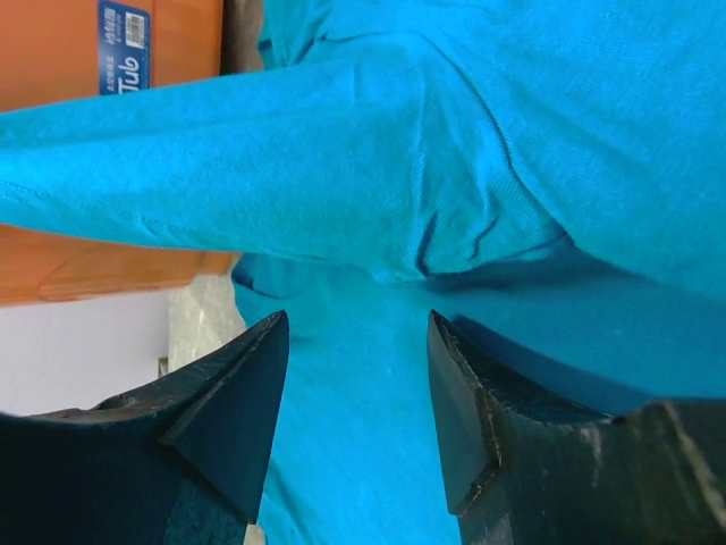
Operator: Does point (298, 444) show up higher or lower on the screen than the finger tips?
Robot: lower
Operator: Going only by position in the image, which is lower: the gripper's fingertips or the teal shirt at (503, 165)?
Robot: the gripper's fingertips
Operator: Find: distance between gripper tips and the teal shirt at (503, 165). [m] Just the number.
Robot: 0.080
